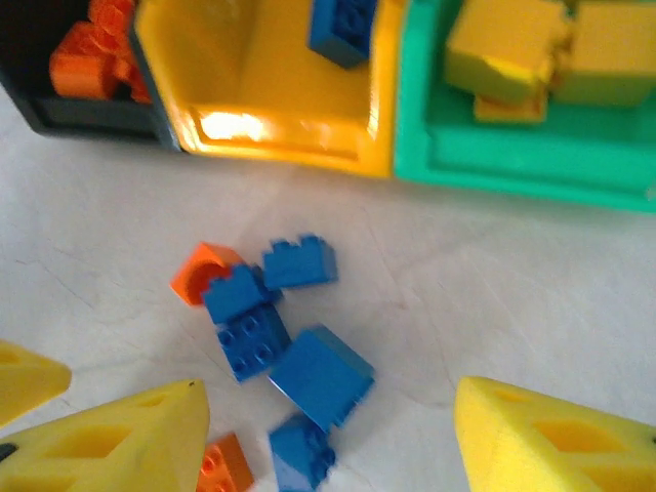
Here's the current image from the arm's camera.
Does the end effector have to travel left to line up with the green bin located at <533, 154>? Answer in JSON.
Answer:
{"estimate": false}
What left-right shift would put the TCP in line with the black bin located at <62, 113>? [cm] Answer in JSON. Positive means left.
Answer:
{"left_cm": 16.7}
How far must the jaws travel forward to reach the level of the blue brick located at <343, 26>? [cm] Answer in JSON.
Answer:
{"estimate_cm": 16.9}
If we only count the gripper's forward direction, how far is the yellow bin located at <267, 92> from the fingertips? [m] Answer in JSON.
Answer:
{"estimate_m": 0.195}
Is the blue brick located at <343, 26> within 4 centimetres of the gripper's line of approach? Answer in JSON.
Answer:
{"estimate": false}
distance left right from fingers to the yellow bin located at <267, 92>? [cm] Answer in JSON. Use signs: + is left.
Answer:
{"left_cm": 3.7}
